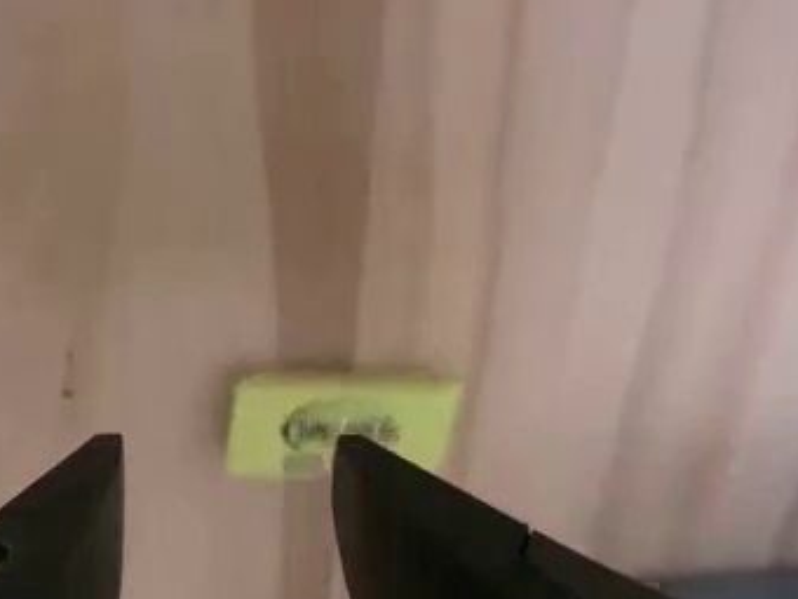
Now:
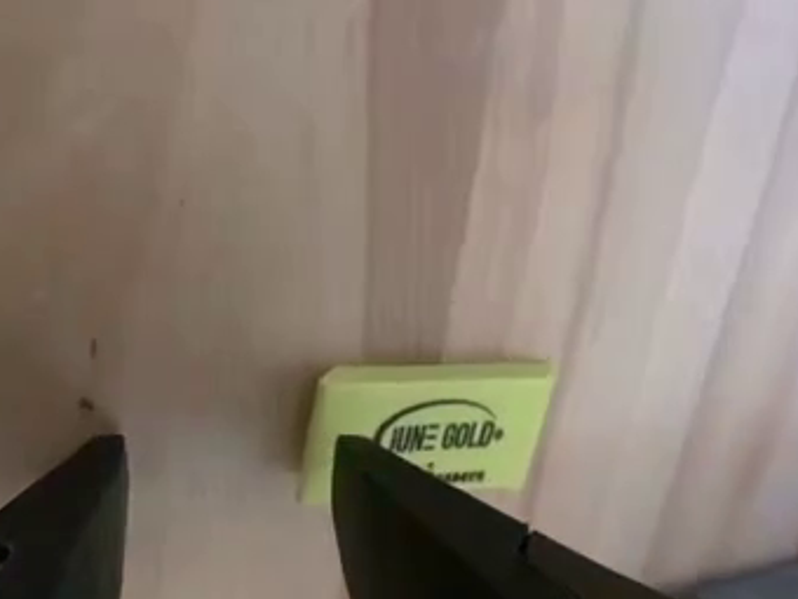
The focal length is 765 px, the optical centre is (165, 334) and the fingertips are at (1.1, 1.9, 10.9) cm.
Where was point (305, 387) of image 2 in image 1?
[231, 385]
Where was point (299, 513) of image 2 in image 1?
[227, 481]
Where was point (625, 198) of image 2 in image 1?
[517, 248]
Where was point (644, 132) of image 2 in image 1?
[528, 197]
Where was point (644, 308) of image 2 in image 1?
[550, 335]
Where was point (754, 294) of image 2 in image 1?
[674, 329]
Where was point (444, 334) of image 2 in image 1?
[354, 347]
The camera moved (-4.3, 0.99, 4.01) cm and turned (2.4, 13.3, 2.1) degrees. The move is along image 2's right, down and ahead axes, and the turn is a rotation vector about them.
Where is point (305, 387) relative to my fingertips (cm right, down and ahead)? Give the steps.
Same point in image 1: (231, 385)
Lens distortion: small
Corrected for the turn = (231, 385) rotated by (-2.4, -13.3, -2.1) degrees = (55, 419)
Parallax in x = 55 - 305 = -250 px
Pixels from centre = 55 - 165 = -110 px
Depth = (focal length · move right - pixels from centre · move ahead) / parallax = (765 · (-4.3) - (-110) · 4.01) / (-250) = (-3289.5 - (-441.1)) / (-250) = -2848.4 / (-250) = 11.4 cm
Right of the camera = (x - centre x) · depth / focal length = (305 - 165) · 11.4 / 765 = 2.1 cm
Down from the camera = (y - centre y) · depth / focal length = (387 - 334) · 11.4 / 765 = 0.8 cm
From the fingertips = (right, down, depth) - fingertips = (2.1, 0.8, 11.4) - (1.1, 1.9, 10.9) = (1.0, -1.1, 0.5) cm
Between the fingers? maybe
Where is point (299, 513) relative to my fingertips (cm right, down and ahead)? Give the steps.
Same point in image 1: (227, 481)
Lens distortion: small
Corrected for the turn = (227, 481) rotated by (-2.4, -13.3, -2.1) degrees = (54, 517)
Parallax in x = 54 - 299 = -245 px
Pixels from centre = 54 - 165 = -111 px
Depth = (focal length · move right - pixels from centre · move ahead) / parallax = (765 · (-4.3) - (-111) · 4.01) / (-245) = (-3289.5 - (-445.11)) / (-245) = -2844.39 / (-245) = 11.6 cm
Right of the camera = (x - centre x) · depth / focal length = (299 - 165) · 11.6 / 765 = 2.0 cm
Down from the camera = (y - centre y) · depth / focal length = (513 - 334) · 11.6 / 765 = 2.7 cm
From the fingertips = (right, down, depth) - fingertips = (2.0, 2.7, 11.6) - (1.1, 1.9, 10.9) = (0.9, 0.8, 0.7) cm
Between the fingers? maybe
